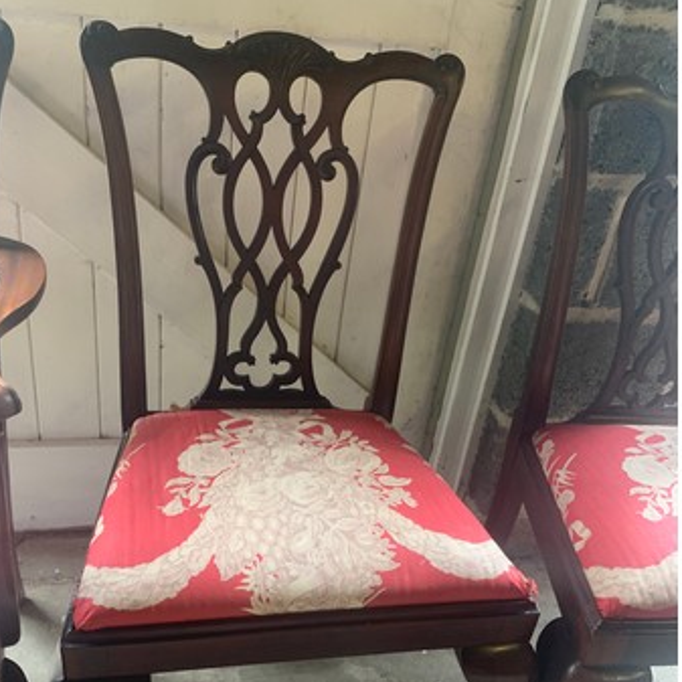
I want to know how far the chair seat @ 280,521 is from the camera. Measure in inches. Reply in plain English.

The distance between the lens and the chair seat @ 280,521 is 42.7 inches.

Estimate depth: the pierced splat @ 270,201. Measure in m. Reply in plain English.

The pierced splat @ 270,201 sits 1.250 metres from the camera.

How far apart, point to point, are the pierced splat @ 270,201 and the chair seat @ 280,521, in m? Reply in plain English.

The distance of the pierced splat @ 270,201 from the chair seat @ 280,521 is about 0.435 metres.

